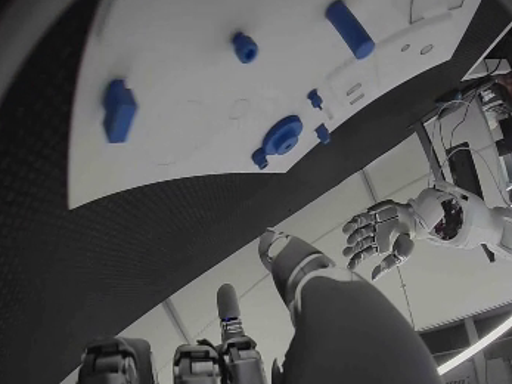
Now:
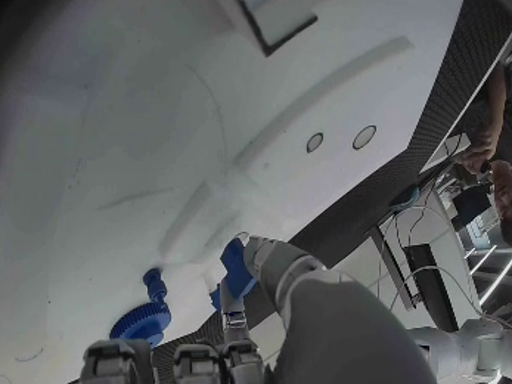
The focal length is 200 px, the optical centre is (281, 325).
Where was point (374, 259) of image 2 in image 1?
[415, 156]
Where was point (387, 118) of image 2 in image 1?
[440, 41]
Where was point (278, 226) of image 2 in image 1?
[370, 90]
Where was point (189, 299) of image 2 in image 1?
[307, 127]
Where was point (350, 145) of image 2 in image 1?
[418, 53]
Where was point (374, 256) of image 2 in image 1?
[415, 153]
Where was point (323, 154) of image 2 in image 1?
[405, 55]
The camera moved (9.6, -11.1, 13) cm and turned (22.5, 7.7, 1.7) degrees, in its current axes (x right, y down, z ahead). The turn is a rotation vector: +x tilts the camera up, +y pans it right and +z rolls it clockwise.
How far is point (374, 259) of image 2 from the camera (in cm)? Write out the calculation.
In image 1: (415, 156)
Lens distortion: too large to triangulate
Depth ≈ 128.4 cm
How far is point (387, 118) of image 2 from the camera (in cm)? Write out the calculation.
In image 1: (440, 41)
Lens distortion: too large to triangulate
Depth ≈ 10.7 cm
